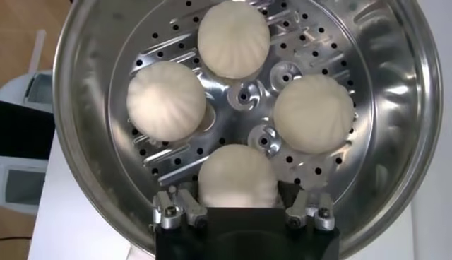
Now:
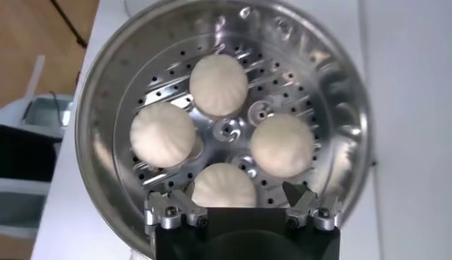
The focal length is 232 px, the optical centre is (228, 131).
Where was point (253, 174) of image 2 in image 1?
[276, 149]
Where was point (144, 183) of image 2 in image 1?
[146, 160]
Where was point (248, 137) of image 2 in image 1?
[270, 104]
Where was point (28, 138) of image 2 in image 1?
[31, 115]
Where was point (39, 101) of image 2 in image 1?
[41, 77]
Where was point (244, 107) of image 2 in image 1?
[264, 68]
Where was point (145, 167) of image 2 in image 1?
[147, 141]
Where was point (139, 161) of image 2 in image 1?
[139, 134]
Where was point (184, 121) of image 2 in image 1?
[192, 83]
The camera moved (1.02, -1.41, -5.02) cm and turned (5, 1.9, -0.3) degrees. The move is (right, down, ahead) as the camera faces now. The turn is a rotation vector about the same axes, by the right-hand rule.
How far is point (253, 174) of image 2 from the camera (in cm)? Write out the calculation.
Same point in image 1: (276, 149)
Lens distortion: small
Without the rotation = (276, 149) rotated by (-5, -1.9, 0.3) degrees = (268, 170)
Shift in x = 268 - 253 = 15 px
Pixels from centre = 268 - 228 = 40 px
Depth = (focal length * move right - pixels from centre * move ahead) / shift = (232 * 1.02 - 40 * (-5.02)) / 15 = (236.64 - (-200.8)) / 15 = 437.44 / 15 = 29.2 cm
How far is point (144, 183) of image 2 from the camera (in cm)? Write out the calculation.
Same point in image 1: (146, 160)
Lens distortion: small
Without the rotation = (146, 160) rotated by (-5, -1.9, 0.3) degrees = (136, 181)
Shift in x = 136 - 144 = -8 px, too small to triangulate
Depth by eye: about 28.1 cm
